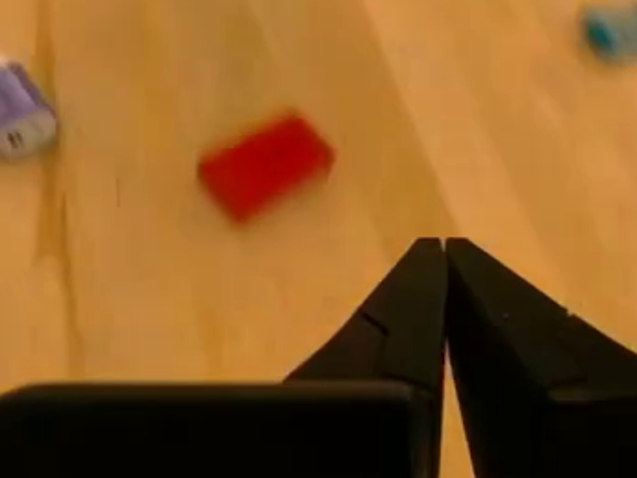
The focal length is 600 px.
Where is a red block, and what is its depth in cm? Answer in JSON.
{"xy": [280, 156], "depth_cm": 30.6}
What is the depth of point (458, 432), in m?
0.272
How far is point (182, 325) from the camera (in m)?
0.261
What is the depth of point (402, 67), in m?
0.397
